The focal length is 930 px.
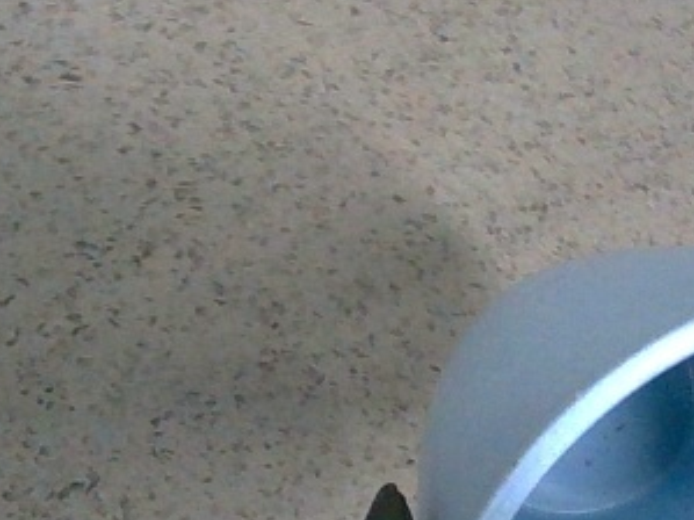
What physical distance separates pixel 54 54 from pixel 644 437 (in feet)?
0.488

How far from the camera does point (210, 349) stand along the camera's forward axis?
213 millimetres

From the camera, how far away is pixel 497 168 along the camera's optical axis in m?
0.268

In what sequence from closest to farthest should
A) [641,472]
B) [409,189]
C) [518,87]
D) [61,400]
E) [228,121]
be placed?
[641,472] < [61,400] < [228,121] < [409,189] < [518,87]

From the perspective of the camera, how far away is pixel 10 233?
0.645 feet

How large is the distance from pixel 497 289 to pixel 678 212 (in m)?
0.083

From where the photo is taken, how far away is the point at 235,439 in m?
0.211

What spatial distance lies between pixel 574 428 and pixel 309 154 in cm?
17.2

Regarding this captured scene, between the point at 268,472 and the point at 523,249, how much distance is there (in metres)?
0.101

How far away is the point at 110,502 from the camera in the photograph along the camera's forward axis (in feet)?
0.636

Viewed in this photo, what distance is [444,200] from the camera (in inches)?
10.09

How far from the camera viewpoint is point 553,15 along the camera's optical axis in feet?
0.960

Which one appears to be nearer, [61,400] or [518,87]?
[61,400]

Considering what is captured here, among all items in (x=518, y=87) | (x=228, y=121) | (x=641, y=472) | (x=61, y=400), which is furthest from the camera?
(x=518, y=87)

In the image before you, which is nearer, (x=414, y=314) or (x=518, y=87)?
(x=414, y=314)

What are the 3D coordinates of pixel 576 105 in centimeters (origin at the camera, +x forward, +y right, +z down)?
(28.9, 7.0, -4.6)

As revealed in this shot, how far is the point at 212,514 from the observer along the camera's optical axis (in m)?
0.204

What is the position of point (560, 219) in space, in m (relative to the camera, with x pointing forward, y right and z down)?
(0.276, 0.063, -0.011)

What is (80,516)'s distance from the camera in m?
0.190

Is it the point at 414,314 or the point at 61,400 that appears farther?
the point at 414,314

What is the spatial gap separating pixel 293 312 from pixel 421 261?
4.1 cm

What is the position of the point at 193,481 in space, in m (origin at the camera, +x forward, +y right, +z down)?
(0.204, -0.034, 0.050)

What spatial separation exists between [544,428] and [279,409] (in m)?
0.150
